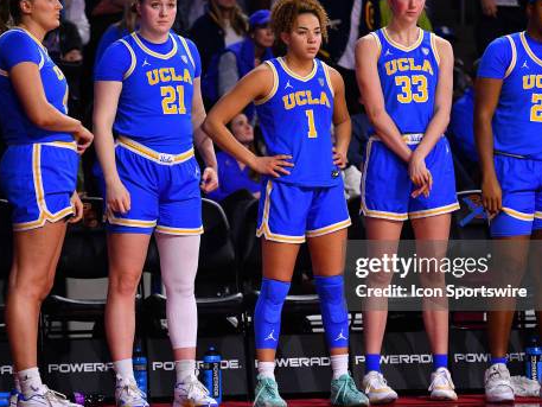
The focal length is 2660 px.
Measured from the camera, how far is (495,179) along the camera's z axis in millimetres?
13802

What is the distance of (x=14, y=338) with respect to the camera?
38.6 ft

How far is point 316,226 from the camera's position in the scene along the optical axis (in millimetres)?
13086

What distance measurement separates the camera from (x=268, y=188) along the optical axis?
43.0 feet

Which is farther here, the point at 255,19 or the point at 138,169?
the point at 255,19

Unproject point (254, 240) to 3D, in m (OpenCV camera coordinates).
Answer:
(-0.10, 0.21, 15.27)

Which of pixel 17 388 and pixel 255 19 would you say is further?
pixel 255 19

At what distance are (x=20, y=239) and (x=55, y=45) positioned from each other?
638 cm

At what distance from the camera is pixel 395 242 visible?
539 inches

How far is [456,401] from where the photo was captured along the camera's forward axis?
13673mm

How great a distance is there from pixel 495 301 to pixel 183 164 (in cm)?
211

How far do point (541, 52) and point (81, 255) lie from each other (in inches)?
111

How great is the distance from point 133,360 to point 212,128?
1461 mm

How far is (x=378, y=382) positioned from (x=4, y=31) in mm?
2741

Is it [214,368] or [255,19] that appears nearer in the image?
[214,368]

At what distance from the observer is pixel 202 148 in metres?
13.5

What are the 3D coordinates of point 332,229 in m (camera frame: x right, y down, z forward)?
(0.30, 0.13, 13.09)

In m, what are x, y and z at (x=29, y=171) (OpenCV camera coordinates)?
(-1.07, -0.14, 11.76)

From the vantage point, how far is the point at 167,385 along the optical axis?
14.3 metres

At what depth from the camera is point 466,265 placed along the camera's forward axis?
1533cm

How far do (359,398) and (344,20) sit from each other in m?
8.07
